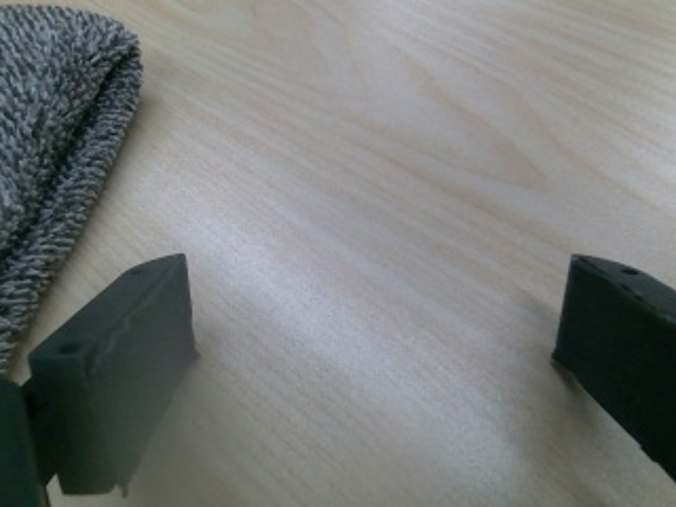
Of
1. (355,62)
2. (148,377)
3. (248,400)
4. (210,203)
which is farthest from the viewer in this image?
(355,62)

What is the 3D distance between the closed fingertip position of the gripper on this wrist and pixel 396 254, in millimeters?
9

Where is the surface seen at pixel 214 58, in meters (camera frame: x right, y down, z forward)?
(-0.040, -0.063, 0.147)

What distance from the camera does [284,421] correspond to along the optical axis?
3.72 inches

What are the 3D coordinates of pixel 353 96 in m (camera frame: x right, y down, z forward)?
(0.005, -0.048, 0.139)

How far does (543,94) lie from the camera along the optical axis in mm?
140

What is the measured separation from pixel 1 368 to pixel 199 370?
42 mm

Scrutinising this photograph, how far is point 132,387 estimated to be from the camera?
0.220 feet

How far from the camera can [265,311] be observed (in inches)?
4.17

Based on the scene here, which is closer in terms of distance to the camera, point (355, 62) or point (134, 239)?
point (134, 239)

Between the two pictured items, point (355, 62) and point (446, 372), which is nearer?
point (446, 372)

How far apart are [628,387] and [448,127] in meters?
0.085

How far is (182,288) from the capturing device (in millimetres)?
84

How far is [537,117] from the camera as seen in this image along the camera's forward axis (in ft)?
0.443

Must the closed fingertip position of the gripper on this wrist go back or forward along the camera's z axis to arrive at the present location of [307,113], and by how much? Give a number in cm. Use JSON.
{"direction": "forward", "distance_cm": 2.3}

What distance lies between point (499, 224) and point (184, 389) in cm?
8.5

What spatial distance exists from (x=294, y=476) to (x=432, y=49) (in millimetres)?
131

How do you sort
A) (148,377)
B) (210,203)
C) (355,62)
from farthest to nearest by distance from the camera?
1. (355,62)
2. (210,203)
3. (148,377)

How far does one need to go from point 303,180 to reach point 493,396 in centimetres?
7.1

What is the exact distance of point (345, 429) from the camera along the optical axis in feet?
0.307

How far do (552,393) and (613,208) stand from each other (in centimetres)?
5.5

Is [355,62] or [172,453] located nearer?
[172,453]

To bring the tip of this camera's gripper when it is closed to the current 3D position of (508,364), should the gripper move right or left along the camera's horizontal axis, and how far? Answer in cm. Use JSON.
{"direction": "right", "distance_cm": 2.9}

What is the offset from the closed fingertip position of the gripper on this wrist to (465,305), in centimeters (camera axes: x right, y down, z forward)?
(2.2, 0.6, -0.6)

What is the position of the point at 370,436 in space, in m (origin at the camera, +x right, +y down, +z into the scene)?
(0.007, 0.037, 0.093)

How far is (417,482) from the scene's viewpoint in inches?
3.51

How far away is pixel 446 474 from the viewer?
0.090m
